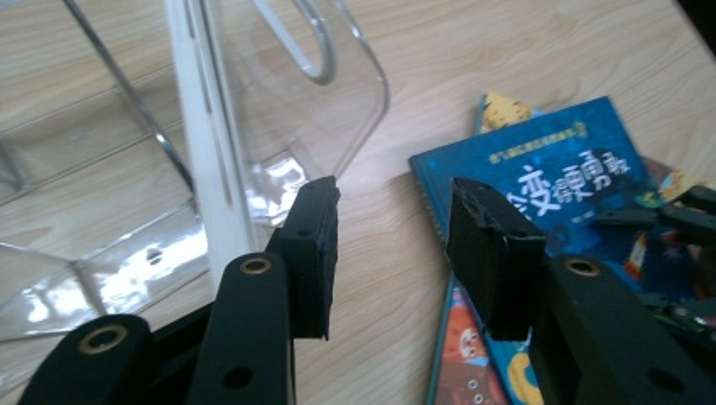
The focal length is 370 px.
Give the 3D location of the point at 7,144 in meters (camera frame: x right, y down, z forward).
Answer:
(-0.221, -0.037, 0.230)

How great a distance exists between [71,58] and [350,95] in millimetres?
221

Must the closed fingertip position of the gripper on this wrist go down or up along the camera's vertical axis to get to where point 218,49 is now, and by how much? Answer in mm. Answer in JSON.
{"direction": "up", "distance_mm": 60}

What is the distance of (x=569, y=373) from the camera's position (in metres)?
0.066

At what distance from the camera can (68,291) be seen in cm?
21.8

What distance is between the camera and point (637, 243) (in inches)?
11.80

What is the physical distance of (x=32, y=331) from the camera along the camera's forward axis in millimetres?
209

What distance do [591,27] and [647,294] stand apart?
0.300 m

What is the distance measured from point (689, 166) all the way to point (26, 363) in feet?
1.902

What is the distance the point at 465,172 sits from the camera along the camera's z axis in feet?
0.904

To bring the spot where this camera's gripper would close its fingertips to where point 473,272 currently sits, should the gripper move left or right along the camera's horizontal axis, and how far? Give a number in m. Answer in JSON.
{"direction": "right", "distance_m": 0.018}

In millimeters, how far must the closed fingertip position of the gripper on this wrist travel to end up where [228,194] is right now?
55

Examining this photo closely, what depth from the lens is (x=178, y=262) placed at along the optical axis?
237mm

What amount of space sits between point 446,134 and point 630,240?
0.174 metres

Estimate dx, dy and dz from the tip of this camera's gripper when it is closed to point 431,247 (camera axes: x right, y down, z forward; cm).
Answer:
(4.7, 3.3, 17.3)

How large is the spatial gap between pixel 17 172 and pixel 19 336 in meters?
0.099

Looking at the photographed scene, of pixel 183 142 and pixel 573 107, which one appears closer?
pixel 183 142

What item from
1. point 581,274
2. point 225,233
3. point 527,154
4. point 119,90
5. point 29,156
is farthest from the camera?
point 527,154

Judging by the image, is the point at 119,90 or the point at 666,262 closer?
the point at 119,90

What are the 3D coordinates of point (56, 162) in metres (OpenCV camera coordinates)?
(-0.194, -0.026, 0.234)

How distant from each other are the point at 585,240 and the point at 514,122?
111 millimetres

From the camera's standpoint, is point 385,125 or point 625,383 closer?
point 625,383

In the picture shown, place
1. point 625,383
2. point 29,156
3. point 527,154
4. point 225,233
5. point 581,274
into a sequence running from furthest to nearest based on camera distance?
point 527,154 → point 29,156 → point 225,233 → point 581,274 → point 625,383

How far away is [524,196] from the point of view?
0.283m

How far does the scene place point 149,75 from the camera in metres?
0.262

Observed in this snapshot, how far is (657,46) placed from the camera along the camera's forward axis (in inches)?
16.48

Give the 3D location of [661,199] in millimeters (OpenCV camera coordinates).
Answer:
(267, -2, 320)
